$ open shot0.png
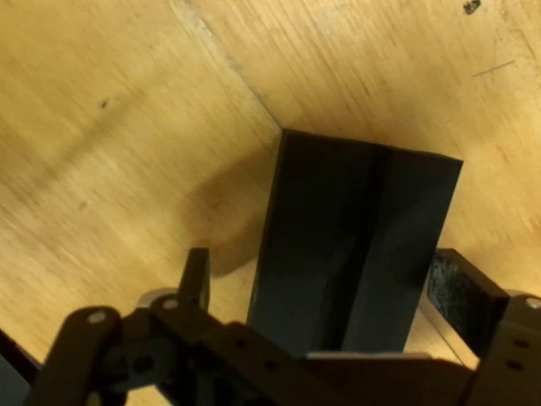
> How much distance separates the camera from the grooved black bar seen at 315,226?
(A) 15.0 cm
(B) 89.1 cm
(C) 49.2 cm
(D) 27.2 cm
A
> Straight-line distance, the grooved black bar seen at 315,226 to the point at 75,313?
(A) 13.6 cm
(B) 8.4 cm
B
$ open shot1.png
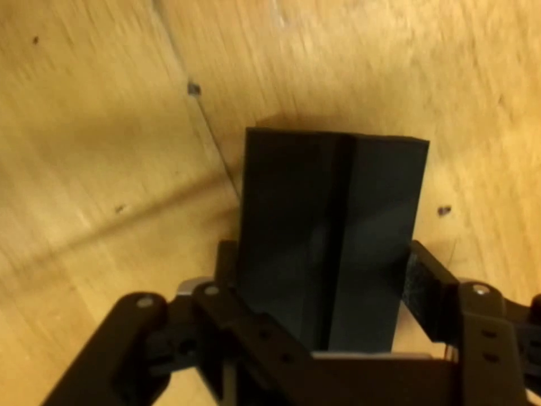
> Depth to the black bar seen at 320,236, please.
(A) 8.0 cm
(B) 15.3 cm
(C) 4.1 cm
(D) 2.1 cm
B
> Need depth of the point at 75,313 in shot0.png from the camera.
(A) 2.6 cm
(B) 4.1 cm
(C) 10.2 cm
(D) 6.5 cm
C
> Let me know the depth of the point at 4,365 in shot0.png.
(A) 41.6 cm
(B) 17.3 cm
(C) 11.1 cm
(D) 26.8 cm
D
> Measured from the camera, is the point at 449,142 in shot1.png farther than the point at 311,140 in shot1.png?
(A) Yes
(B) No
A
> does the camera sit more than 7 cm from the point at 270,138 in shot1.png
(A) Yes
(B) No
A
